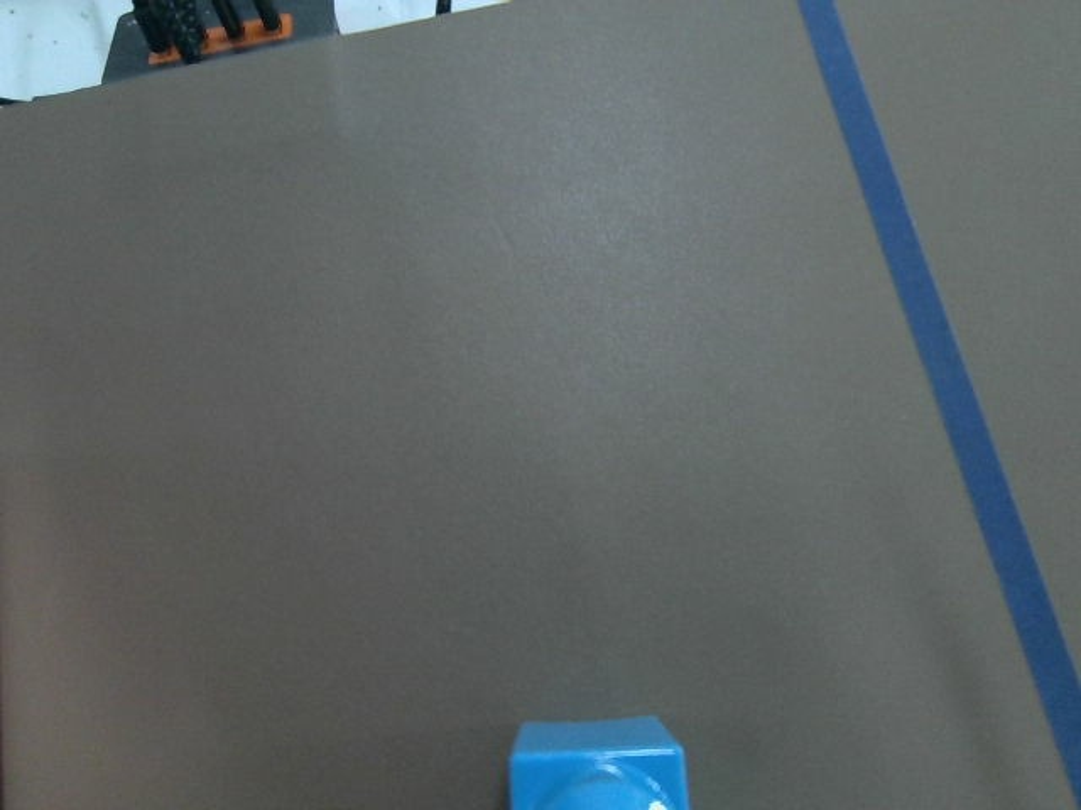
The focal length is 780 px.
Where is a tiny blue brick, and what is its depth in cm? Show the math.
Location: (605, 763)
Edges: (510, 763), (683, 763)
Size in the image = 683 - 510 = 173 px
Real size ≈ 3.0 cm
Distance from the camera = focal length · real size / size in the image = 780 · 3.0 / 173 = 13.5 cm
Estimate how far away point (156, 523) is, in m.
0.19
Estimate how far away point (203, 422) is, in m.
0.20
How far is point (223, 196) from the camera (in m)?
0.21
